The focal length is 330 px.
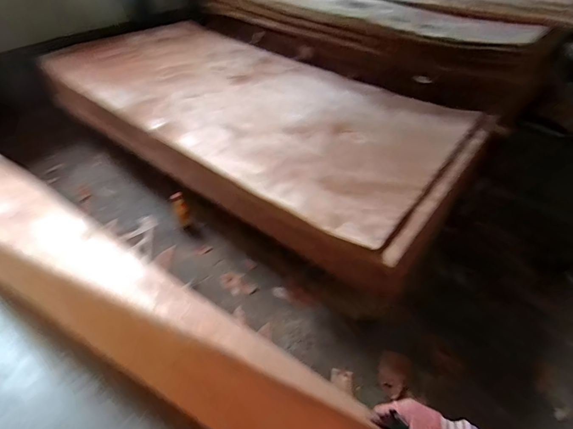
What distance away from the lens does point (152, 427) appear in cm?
48.4

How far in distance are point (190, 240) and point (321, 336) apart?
861 mm

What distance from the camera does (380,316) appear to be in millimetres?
1483

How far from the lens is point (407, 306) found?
4.612 feet

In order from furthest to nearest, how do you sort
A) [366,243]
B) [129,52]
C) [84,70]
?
1. [129,52]
2. [84,70]
3. [366,243]

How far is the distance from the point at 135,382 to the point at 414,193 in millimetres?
1189

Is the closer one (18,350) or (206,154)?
(18,350)

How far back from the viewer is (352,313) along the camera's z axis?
1543 millimetres

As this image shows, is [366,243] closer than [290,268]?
Yes

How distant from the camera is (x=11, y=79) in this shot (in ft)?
5.986

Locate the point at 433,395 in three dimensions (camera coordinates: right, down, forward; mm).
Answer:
(574, 706, 1298)

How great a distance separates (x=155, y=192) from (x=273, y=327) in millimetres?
1183

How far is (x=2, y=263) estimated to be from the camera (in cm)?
57.4

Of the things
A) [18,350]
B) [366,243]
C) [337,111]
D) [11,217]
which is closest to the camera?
[18,350]

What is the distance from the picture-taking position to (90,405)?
489mm

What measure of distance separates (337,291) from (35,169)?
1.837 m

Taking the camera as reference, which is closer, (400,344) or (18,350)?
(18,350)

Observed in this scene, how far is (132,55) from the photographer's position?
2.309m

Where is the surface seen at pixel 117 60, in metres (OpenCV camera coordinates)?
(-1.140, -1.043, 2.255)

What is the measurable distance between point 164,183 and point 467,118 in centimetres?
179.3

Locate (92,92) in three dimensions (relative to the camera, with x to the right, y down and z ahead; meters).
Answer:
(-1.003, -0.631, 1.724)

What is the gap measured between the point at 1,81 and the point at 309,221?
1869 millimetres

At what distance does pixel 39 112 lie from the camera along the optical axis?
6.285 feet
